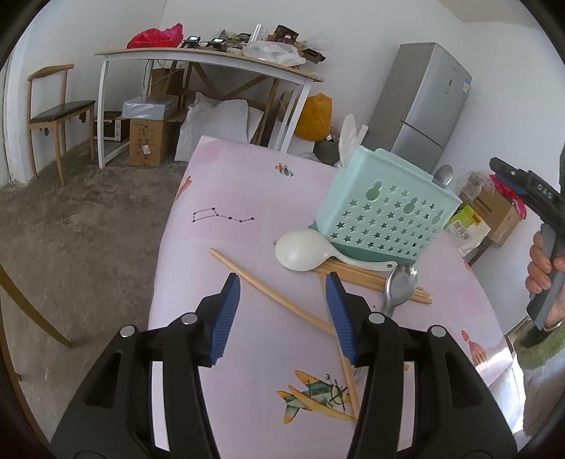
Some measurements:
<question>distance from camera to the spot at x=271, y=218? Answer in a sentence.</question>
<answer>The camera is 297 millimetres from the spot at x=271, y=218.</answer>
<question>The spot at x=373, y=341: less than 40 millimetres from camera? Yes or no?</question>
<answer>no</answer>
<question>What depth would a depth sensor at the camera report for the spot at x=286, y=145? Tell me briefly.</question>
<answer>955 millimetres, roughly.</answer>
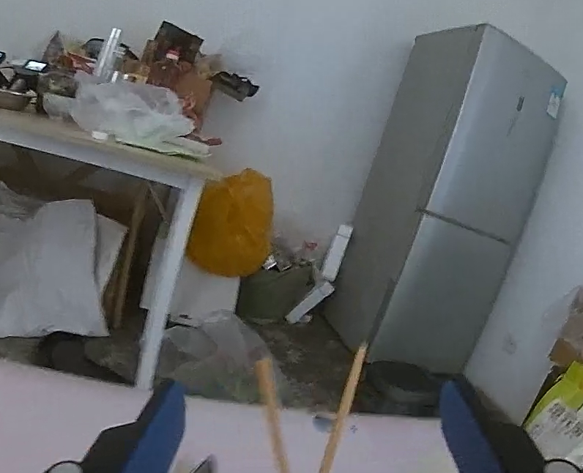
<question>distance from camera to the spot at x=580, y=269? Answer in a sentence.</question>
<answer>The camera is 1644 millimetres from the spot at x=580, y=269.</answer>
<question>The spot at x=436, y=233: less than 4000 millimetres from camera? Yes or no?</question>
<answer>yes</answer>
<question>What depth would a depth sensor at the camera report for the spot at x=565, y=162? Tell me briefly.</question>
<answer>1848 millimetres, roughly.</answer>
